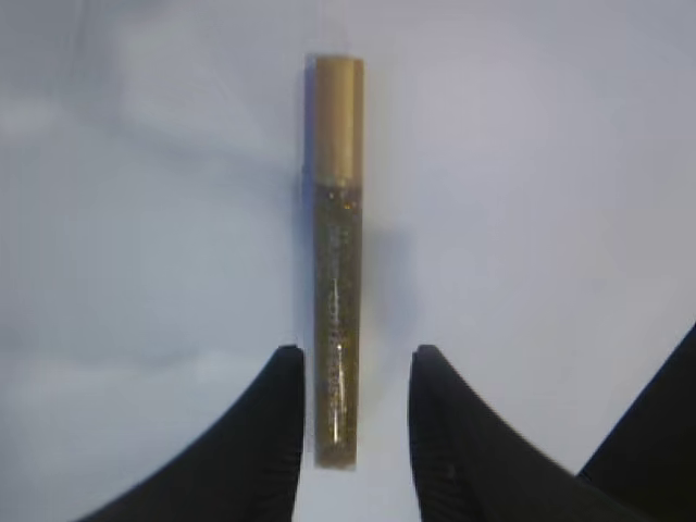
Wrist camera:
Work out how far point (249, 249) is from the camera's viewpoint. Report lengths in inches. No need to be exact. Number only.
6

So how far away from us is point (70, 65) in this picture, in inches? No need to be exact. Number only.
5

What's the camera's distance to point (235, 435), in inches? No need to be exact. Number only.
3

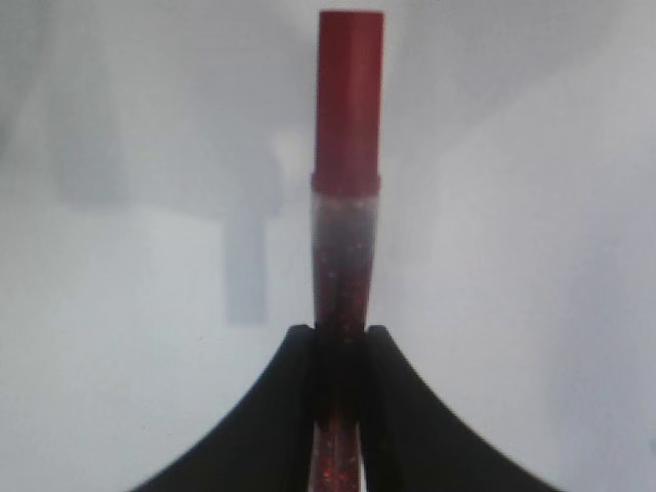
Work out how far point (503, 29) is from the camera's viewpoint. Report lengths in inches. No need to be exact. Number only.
6

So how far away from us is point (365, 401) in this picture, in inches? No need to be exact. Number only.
4

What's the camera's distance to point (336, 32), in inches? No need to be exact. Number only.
3

